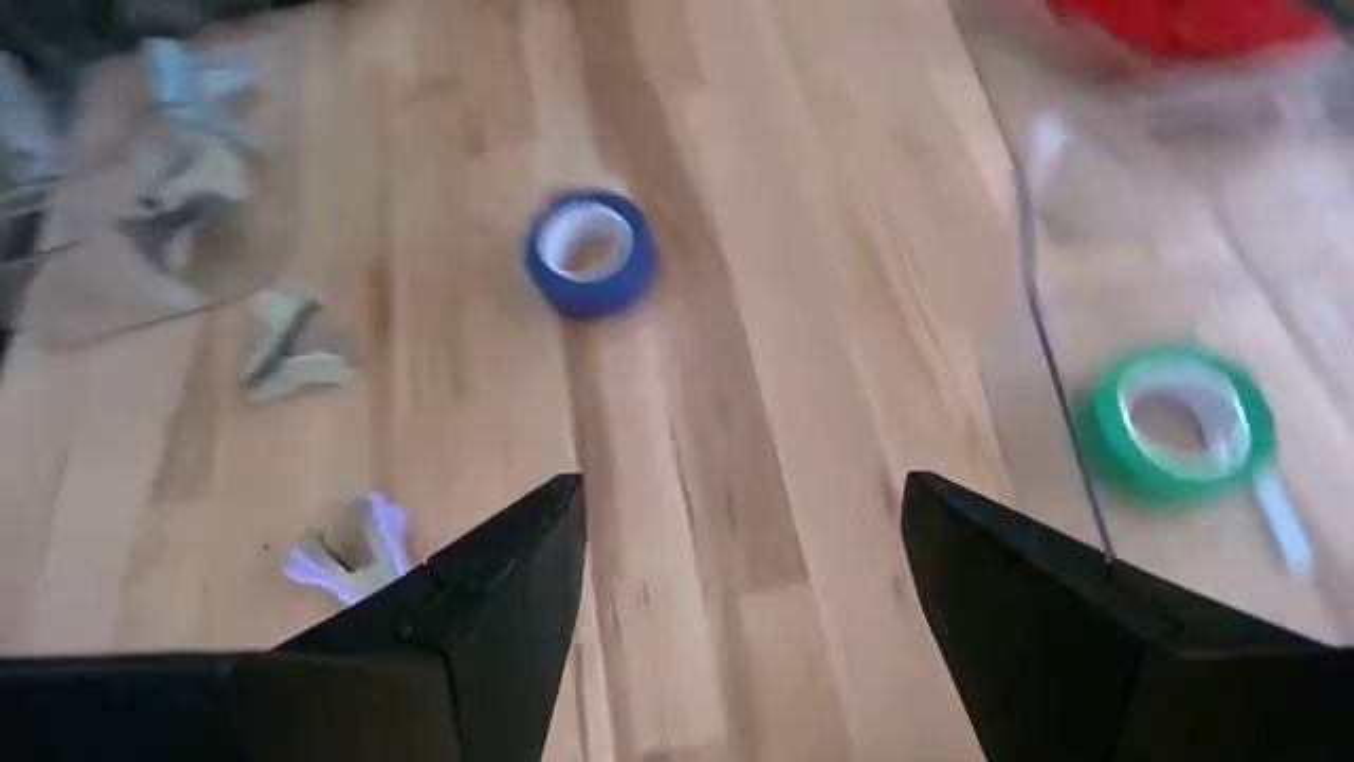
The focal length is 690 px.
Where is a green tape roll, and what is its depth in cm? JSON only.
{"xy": [1181, 373], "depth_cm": 26.4}
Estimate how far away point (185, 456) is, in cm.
33.8
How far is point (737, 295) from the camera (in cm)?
33.3
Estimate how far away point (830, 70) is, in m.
0.39
